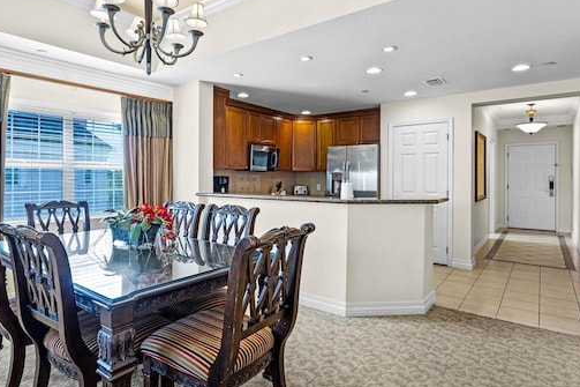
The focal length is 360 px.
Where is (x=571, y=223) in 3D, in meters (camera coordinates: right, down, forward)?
(5.95, 0.62, 8.13)

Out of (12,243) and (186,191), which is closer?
(12,243)

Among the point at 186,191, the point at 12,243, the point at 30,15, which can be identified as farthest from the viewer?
the point at 186,191

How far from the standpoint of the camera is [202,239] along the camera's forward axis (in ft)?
9.14

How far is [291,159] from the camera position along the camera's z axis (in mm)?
6392

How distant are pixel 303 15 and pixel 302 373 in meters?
2.53

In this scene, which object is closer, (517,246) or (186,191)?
(186,191)

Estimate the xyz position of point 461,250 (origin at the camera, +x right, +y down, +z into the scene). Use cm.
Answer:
(233, 76, 512)

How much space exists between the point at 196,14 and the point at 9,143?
2.50m

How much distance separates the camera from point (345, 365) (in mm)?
2440

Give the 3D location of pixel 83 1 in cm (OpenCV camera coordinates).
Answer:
(-188, -174, 301)

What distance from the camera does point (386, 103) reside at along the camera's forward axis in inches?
219

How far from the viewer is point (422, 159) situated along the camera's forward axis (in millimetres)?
5346

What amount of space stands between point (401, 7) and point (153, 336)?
253cm

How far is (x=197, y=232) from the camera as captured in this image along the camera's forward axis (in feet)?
9.63

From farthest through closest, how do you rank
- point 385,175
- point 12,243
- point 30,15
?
point 385,175 > point 30,15 > point 12,243

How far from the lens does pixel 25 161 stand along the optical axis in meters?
3.35

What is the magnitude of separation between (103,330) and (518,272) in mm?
5205

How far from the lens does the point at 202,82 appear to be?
13.9ft

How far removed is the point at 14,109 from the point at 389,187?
490cm

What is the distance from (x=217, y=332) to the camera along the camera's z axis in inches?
66.2

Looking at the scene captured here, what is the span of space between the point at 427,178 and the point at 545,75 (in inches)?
71.8
